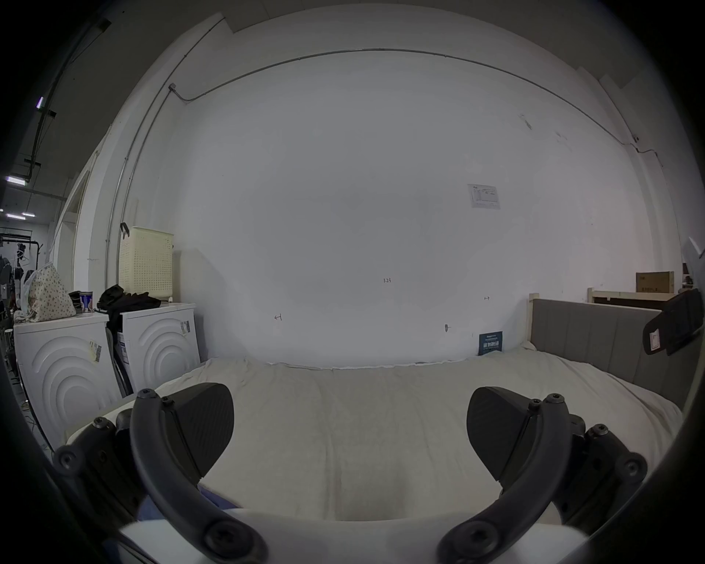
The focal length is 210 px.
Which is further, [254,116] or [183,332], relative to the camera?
[254,116]

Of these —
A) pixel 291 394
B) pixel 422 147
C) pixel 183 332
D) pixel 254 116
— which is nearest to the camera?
pixel 291 394

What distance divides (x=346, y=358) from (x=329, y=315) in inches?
10.47

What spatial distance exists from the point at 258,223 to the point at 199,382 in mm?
963

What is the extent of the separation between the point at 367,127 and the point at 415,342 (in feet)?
4.560

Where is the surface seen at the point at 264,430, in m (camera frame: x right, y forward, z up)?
(-0.266, 0.494, -0.446)

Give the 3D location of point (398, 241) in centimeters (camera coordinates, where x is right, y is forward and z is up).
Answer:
(25.7, 113.3, 23.4)

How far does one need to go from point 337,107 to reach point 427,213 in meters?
1.011

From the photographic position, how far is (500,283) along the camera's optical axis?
1.083 meters

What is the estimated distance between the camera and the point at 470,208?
109.8cm

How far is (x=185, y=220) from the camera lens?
1262 mm

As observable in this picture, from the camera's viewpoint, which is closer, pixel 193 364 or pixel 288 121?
pixel 193 364

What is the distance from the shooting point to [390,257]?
44.74 inches

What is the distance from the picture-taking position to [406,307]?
3.703ft

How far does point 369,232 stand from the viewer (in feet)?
3.756

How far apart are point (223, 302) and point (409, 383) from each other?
1.221 metres

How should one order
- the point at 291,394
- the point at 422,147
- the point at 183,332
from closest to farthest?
the point at 291,394
the point at 183,332
the point at 422,147

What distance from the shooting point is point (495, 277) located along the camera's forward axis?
108.7cm

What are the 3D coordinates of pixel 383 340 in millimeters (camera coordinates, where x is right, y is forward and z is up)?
(173, 1134, -320)

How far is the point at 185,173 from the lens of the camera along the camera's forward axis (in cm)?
126.8

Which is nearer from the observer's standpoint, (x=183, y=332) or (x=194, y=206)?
(x=183, y=332)

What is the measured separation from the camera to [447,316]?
43.71 inches

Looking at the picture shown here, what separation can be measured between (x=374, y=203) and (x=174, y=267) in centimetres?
159.8
